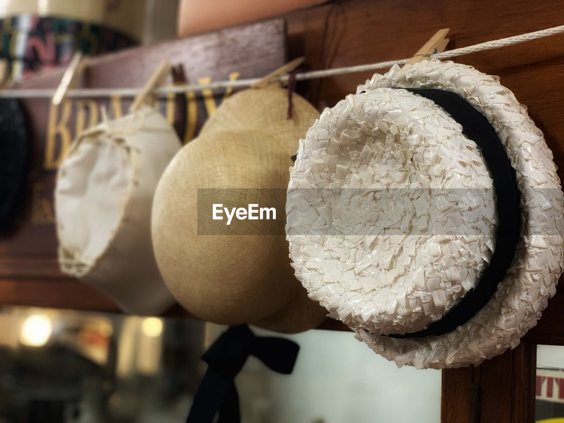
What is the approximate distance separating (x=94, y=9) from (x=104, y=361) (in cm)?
76

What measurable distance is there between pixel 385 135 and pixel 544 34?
0.18m

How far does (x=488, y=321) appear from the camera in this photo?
47 centimetres

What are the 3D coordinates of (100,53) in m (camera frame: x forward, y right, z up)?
(1.17, -0.38, 0.33)

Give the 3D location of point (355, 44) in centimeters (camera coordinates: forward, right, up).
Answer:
(71, 9, 21)

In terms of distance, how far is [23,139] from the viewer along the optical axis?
108 cm

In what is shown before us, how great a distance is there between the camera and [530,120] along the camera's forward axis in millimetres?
485

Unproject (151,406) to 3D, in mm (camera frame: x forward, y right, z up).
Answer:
(1185, -279, -416)

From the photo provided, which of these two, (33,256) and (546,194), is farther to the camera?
(33,256)

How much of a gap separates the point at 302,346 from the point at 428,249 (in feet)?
1.24

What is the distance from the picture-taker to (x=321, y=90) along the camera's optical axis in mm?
739

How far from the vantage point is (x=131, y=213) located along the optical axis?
2.49 feet

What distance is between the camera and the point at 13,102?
1.10 metres

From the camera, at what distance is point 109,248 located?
2.50ft

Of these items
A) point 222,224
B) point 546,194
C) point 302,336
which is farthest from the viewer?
point 302,336

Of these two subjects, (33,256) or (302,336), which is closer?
(302,336)

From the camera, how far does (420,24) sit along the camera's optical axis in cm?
65

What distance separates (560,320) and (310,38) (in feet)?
1.53

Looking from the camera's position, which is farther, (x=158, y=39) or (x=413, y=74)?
(x=158, y=39)

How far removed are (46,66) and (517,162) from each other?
999 millimetres

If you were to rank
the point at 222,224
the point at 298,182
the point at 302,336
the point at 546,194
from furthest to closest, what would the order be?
the point at 302,336 > the point at 222,224 > the point at 298,182 > the point at 546,194

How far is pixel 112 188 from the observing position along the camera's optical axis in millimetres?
833

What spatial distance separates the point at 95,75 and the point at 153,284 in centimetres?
43
